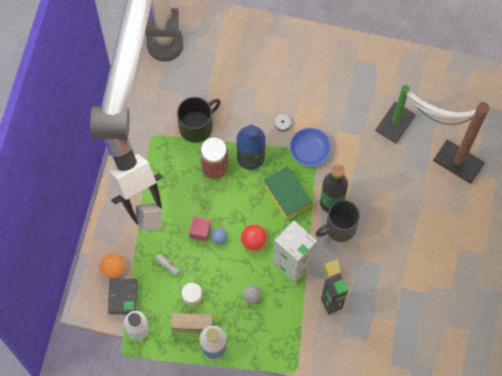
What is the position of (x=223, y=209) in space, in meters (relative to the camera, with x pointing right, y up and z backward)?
(-0.066, -0.053, -3.154)

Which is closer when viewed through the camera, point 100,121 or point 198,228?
point 100,121

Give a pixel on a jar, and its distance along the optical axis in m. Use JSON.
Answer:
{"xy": [214, 158], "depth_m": 3.063}

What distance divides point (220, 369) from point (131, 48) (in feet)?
4.79

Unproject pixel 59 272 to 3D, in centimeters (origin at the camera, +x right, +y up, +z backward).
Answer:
(-57.5, -25.3, -386.6)

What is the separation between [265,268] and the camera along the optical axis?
3.10 meters

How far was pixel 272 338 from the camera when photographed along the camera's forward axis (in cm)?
304.9

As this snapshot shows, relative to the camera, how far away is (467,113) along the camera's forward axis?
292.7 centimetres

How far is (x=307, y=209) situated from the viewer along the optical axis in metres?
3.15

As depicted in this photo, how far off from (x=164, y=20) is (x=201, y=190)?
0.42 m

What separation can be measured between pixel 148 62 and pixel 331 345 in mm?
861

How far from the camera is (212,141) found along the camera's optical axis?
307.8 cm

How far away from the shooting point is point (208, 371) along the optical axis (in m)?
3.92

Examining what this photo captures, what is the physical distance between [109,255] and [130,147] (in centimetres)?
34.7

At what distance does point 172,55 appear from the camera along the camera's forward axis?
10.676 feet

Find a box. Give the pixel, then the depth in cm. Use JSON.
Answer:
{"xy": [334, 294], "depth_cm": 290.0}

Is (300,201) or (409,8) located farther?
(409,8)

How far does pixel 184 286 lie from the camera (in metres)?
3.05

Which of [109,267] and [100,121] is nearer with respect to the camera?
[100,121]
